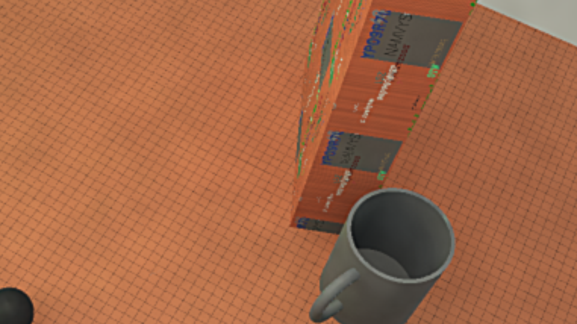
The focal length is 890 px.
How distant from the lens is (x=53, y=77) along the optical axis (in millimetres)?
830

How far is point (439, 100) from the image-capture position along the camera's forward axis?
0.893 meters

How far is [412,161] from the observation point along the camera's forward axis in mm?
847

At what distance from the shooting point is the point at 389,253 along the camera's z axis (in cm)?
77.7

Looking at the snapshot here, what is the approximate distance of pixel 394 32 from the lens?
0.581m

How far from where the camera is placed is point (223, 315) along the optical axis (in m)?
0.725

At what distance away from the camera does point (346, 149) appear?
2.245 ft

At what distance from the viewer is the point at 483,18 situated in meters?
0.964

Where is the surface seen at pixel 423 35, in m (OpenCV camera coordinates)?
(0.082, -0.078, 0.581)

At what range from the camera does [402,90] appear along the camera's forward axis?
0.625 meters
